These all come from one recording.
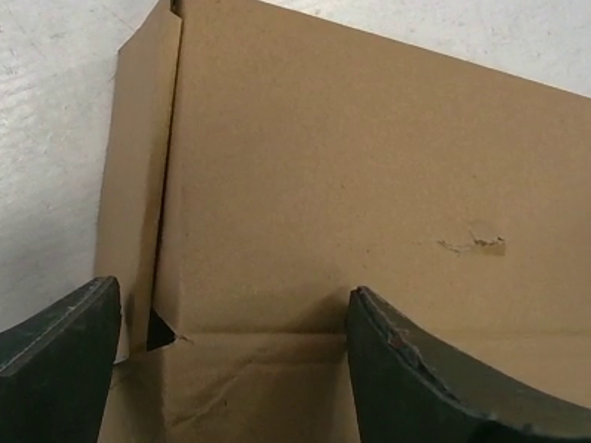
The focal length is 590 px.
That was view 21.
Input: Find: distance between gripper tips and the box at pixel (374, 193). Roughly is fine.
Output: 5 cm
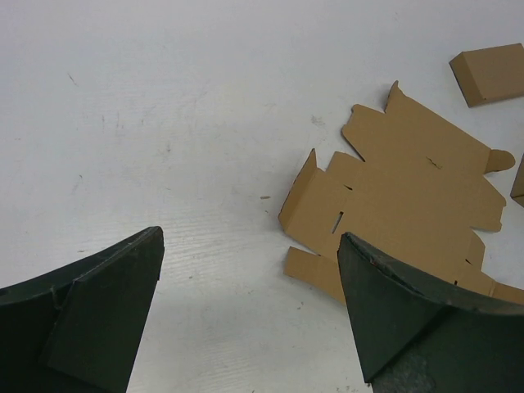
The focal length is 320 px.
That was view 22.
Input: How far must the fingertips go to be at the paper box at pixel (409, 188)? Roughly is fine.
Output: 36 cm
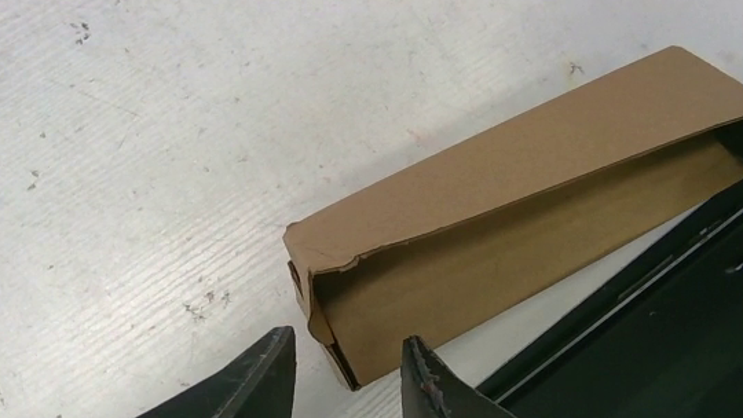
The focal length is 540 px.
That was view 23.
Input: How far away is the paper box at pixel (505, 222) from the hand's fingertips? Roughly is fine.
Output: 8 cm
